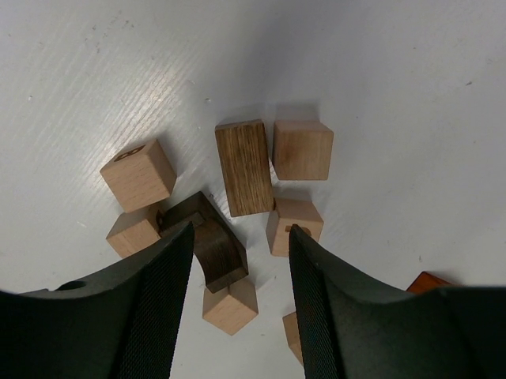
If a tool sits on the left side of the light brown block seen at (x=139, y=175) in the camera's view and pushes it sideways, will the light brown block seen at (x=139, y=175) move away from the gripper?
1. yes 2. no
2
A vertical line starts at the photo's centre and slides sideways. To reach a side edge without ever crossing the light brown block seen at (x=139, y=175), which way should it slide, right or left?
1. left 2. right
2
If a waterline drawn on the image rose steadily from its bottom edge, which of the light brown block seen at (x=139, y=175) or the plain tan cube seen at (x=231, y=308) would it reach last?
1. the light brown block 2. the plain tan cube
1
Trimming the image upward from its lower edge, which of the light brown block seen at (x=139, y=175) or the dark brown block seen at (x=220, y=253) is the last to be trimmed off?
1. the dark brown block 2. the light brown block
2
